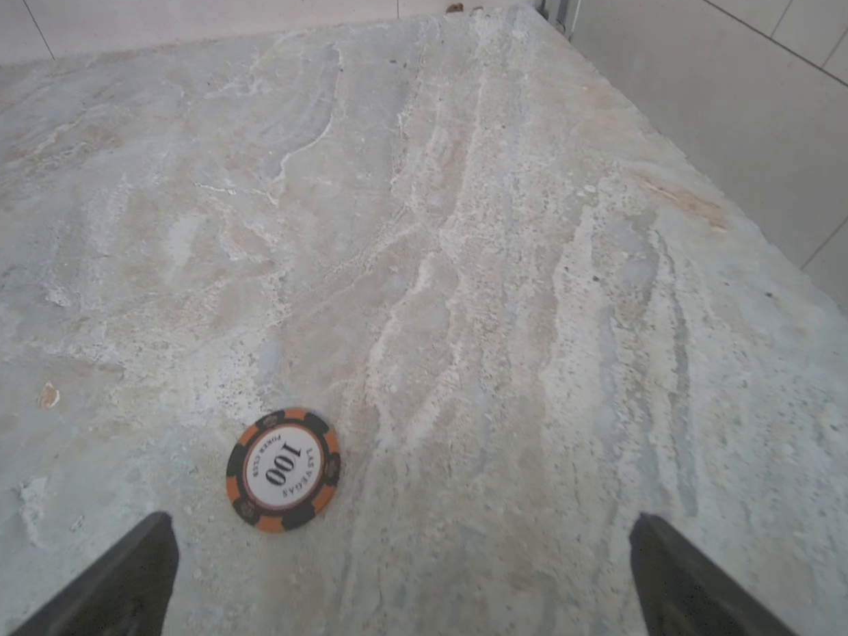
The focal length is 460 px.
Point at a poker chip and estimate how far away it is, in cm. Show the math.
Pixel: (286, 462)
Edge pixels: (237, 441), (331, 498)
Size in pixels = sqrt((331 - 237)^2 + (498 - 441)^2) = 110 px
Real size: about 4.1 cm
Depth = focal length * real size / size in pixels = 460 * 4.1 / 110 = 17.1 cm
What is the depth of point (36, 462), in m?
0.171
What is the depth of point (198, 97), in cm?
33.7
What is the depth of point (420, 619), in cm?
13.8
